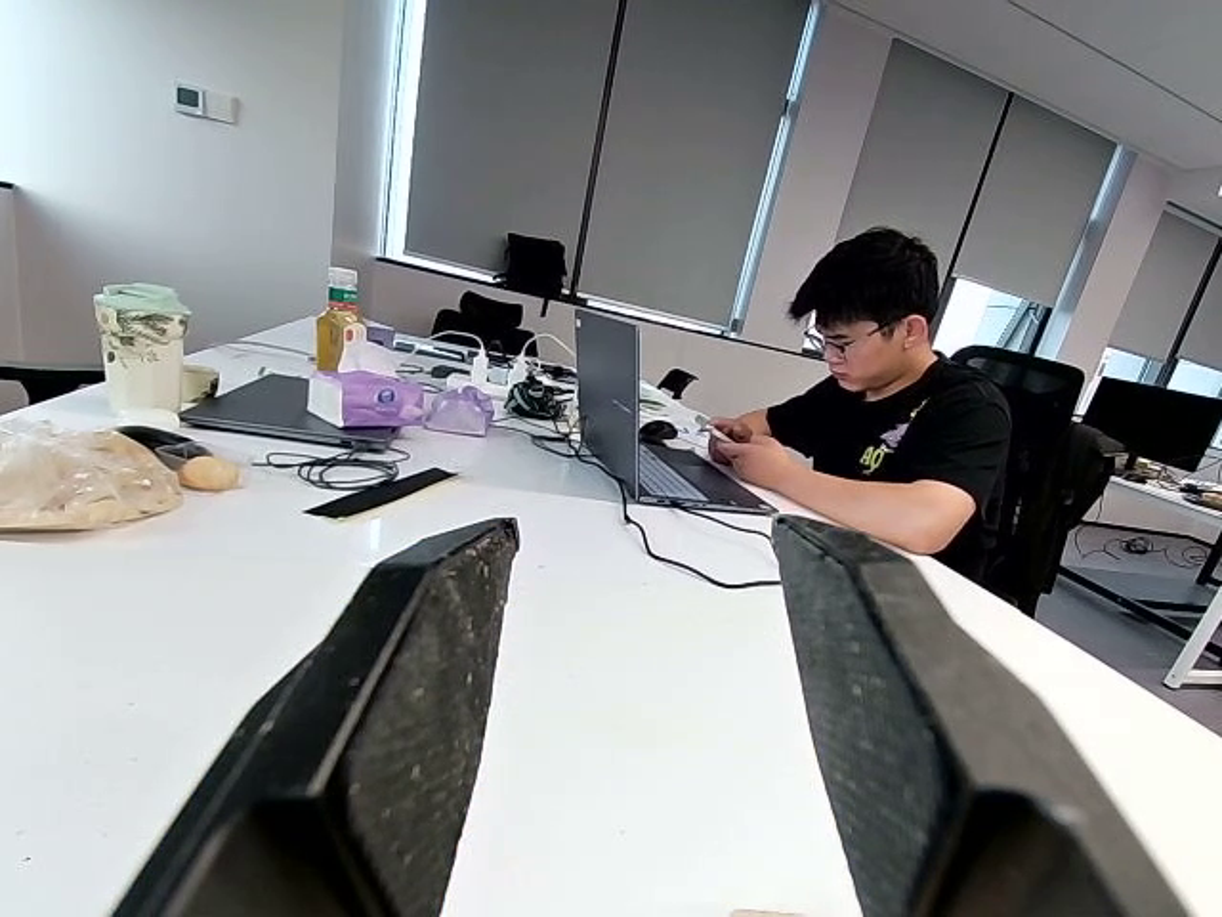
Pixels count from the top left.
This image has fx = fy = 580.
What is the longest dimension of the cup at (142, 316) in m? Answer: 0.145
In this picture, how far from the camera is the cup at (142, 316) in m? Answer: 0.649
